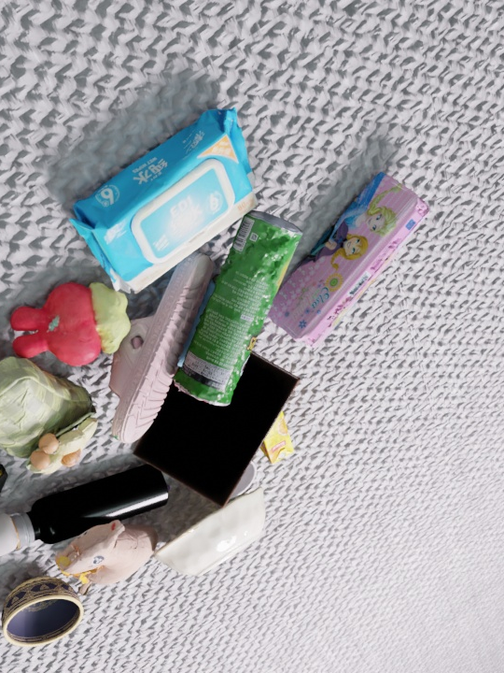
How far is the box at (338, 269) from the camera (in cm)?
109.2
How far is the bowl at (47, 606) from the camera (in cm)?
119.5
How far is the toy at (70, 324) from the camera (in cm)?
94.1
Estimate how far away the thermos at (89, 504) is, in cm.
112.6
